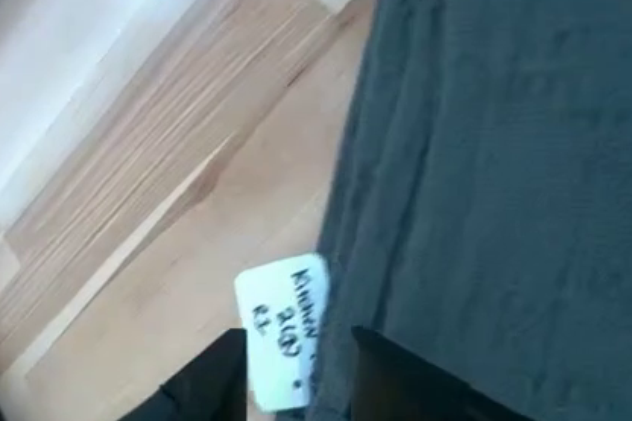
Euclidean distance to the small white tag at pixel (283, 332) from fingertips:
64 millimetres
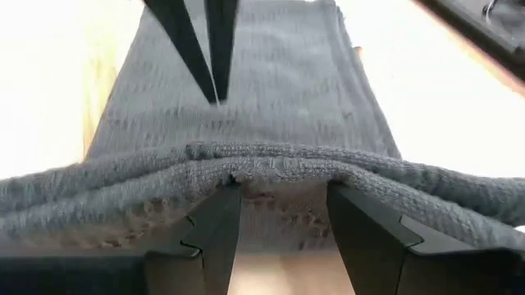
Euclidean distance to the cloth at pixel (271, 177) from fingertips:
10 millimetres
